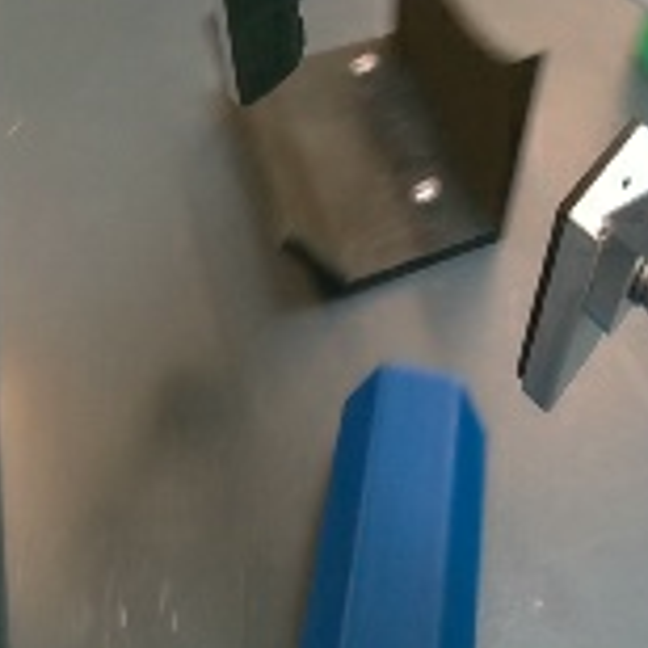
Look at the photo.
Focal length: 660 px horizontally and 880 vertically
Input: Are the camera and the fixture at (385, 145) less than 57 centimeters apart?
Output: yes
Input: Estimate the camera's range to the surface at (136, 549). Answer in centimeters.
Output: It's about 22.9 centimeters away.
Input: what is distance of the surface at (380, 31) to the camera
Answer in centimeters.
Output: The camera is 37.3 centimeters from the surface at (380, 31).
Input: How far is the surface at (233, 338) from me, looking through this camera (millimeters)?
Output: The depth is 272 millimeters.
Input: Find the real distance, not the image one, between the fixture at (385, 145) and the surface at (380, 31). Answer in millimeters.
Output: Just about 83 millimeters.
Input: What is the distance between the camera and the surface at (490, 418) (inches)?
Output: It's 9.9 inches away.
